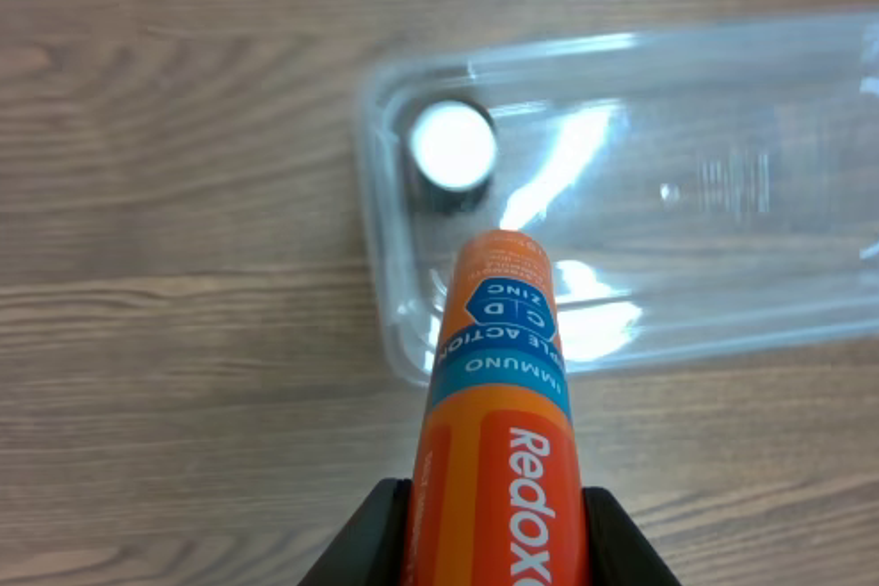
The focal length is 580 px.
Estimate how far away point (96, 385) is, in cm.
32.9
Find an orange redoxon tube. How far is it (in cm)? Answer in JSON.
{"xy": [495, 560], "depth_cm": 6.9}
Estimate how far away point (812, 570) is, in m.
0.39
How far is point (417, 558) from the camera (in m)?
0.07
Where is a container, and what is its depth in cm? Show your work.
Pixel: (776, 180)
Edges: (704, 28), (733, 351)
Apparent size = √((733 - 704)² + (351 - 28)²) = 324 px
Real size ≈ 19.0 cm
Depth = focal length · real size / apparent size = 580 · 19.0 / 324 = 34.0 cm
